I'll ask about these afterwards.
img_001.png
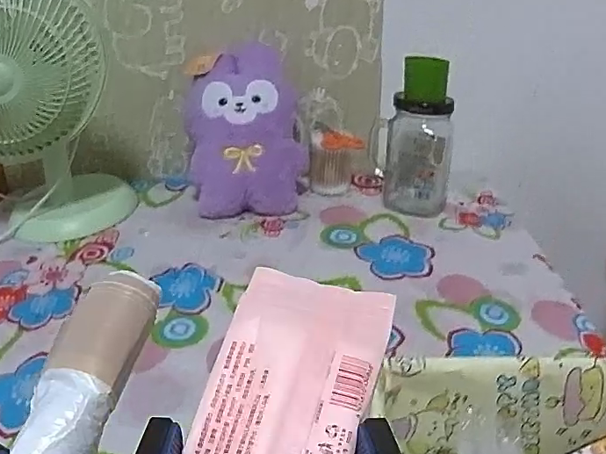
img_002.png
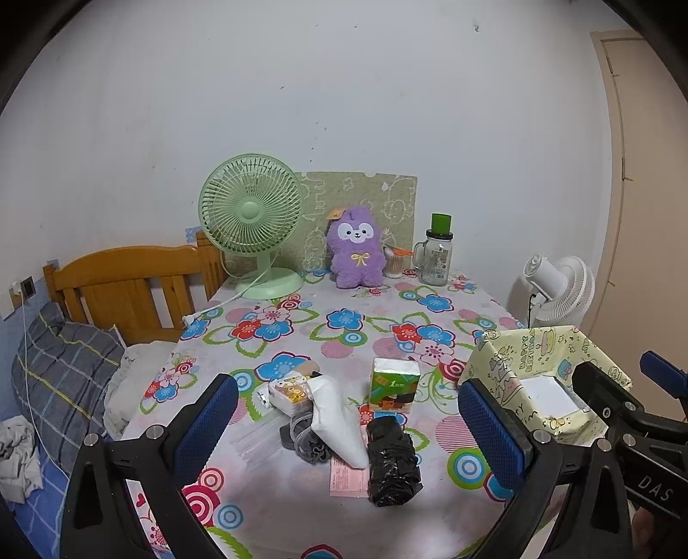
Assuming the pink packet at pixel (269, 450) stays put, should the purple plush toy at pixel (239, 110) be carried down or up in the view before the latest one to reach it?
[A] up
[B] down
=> B
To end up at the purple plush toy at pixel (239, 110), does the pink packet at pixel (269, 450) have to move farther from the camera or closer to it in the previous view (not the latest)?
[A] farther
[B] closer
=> A
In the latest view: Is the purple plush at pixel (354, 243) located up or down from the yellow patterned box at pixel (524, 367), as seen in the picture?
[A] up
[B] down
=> A
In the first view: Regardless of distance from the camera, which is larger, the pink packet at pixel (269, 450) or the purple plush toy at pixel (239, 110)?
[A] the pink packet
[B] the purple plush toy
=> B
